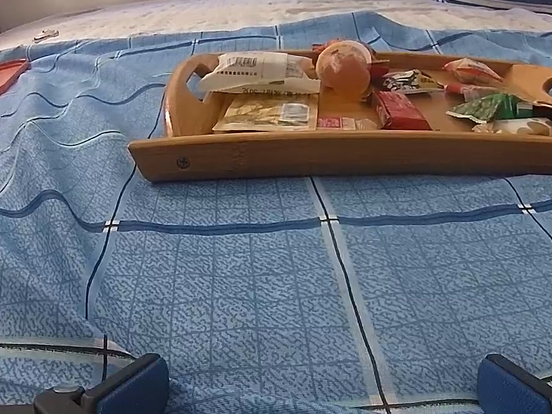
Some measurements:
> For an observer opposite the camera and looking at it, does the green packet located at (487, 106) appear to the right of the white packet located at (259, 73)?
1) yes 2) no
2
> To reach the white packet located at (259, 73) starting at the round orange cup, which would be the wrong way to move in the image, right or left?
1) left 2) right
2
> Listing them left to right as the camera sees them, which should I name first, the green packet located at (487, 106) or the round orange cup?
1) the round orange cup 2) the green packet
1
> Would shoving the red box located at (402, 111) leftward bring it closer to the middle of the picture?
1) no 2) yes
2
